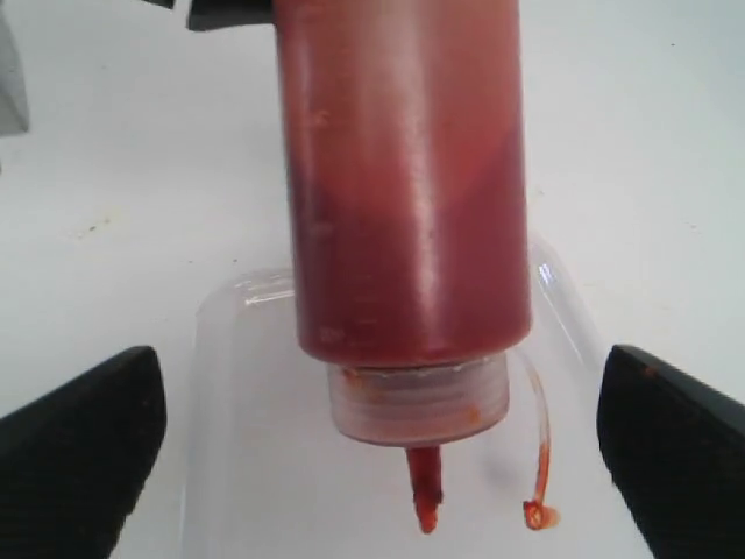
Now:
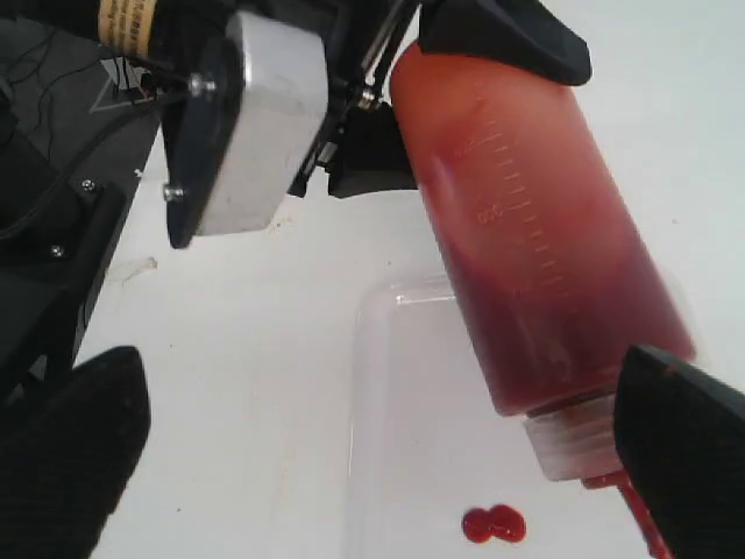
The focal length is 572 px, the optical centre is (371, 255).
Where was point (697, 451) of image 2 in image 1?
on the gripper
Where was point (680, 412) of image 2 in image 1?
on the gripper
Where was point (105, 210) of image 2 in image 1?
out of view
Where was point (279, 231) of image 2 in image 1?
[92, 234]
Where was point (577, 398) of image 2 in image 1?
moved
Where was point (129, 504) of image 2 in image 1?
out of view
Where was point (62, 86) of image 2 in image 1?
out of view
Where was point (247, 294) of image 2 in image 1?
[46, 313]
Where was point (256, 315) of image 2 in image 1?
[58, 337]
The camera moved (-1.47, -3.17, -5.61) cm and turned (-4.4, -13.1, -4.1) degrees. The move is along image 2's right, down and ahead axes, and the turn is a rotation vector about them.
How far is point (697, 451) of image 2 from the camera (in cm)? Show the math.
Match in image 1: it moves with the camera, so can't triangulate
Depth ≈ 9.4 cm
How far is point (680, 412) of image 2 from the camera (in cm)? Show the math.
Match in image 1: it moves with the camera, so can't triangulate
Depth ≈ 9.8 cm
